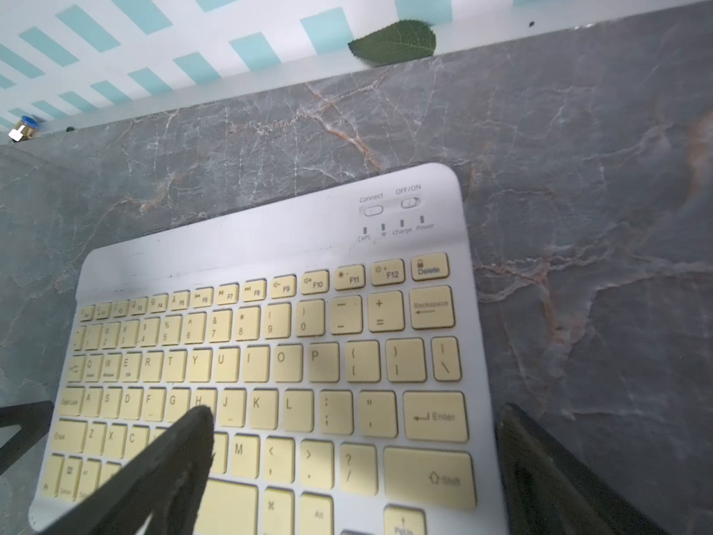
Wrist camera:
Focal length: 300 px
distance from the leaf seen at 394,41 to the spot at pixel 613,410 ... 19.4 centimetres.
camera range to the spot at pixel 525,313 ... 10.6 centimetres.
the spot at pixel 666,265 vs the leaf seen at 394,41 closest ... The spot at pixel 666,265.
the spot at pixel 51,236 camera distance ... 24.1 centimetres.
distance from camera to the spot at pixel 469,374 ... 10.4 centimetres.
